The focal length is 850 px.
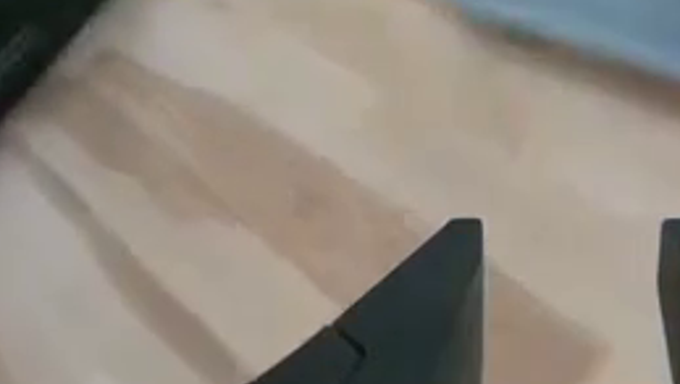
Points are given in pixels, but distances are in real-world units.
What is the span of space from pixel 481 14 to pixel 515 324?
0.133 metres

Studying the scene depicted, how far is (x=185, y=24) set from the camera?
1.655 ft

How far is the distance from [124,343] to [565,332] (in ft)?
0.690

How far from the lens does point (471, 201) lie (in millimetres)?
346

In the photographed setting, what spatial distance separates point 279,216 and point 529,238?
0.124 meters

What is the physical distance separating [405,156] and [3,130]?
28.9 cm

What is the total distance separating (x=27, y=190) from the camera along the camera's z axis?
511 millimetres

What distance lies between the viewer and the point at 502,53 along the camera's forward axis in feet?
1.207

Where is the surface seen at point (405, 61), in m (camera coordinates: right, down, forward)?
(0.031, -0.061, 0.398)

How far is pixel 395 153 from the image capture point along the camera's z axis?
0.379m

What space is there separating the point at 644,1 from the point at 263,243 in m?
0.197

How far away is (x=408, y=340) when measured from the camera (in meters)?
0.074

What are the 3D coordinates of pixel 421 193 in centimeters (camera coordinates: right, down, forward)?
(3.5, 0.0, 36.1)

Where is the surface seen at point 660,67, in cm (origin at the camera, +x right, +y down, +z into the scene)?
(11.8, -4.6, 30.0)

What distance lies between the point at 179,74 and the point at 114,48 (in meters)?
0.068

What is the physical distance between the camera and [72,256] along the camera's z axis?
465 millimetres

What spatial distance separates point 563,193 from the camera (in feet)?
1.062

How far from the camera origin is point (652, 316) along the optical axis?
284 mm
